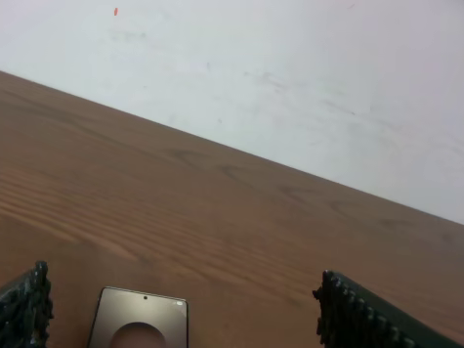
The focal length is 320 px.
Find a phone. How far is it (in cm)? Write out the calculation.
Location: (142, 319)
Edges: (94, 319), (187, 319)
Apparent span = 187 - 94 = 93 px
True span ≈ 7.5 cm
Depth = focal length * true span / apparent span = 320 * 7.5 / 93 = 25.8 cm
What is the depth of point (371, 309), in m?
0.069
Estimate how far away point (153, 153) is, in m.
0.503
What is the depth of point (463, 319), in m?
0.402
